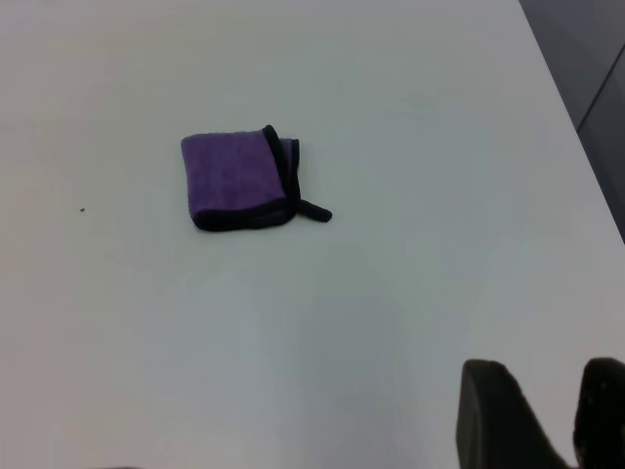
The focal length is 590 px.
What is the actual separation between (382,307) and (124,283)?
0.234 metres

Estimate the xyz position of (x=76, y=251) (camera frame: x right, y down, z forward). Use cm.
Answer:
(-21.5, 1.1, 55.7)

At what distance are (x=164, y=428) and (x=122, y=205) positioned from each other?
228 mm

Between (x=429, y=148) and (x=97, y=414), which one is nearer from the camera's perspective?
(x=97, y=414)

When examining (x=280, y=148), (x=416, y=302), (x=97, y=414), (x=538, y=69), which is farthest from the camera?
(x=538, y=69)

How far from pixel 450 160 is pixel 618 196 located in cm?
56.2

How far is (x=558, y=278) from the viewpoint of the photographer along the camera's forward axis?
0.555 meters

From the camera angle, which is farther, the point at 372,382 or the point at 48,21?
the point at 48,21

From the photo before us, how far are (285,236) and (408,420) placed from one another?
0.203 m

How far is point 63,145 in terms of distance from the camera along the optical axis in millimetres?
628

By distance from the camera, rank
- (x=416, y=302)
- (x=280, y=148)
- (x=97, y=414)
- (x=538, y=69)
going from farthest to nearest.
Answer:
(x=538, y=69) → (x=280, y=148) → (x=416, y=302) → (x=97, y=414)

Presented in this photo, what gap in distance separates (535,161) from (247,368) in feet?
1.227

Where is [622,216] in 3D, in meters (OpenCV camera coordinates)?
(0.537, -0.039, 1.021)

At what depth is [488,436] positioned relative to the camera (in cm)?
9.3

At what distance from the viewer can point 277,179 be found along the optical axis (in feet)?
1.921

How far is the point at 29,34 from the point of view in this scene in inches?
28.48

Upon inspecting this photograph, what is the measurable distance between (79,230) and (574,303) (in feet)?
1.523

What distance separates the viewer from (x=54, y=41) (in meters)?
0.718

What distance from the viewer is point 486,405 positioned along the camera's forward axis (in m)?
0.102

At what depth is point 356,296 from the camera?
539 millimetres

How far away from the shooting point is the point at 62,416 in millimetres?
473

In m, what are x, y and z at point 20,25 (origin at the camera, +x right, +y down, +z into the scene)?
(-0.350, -0.261, 0.732)
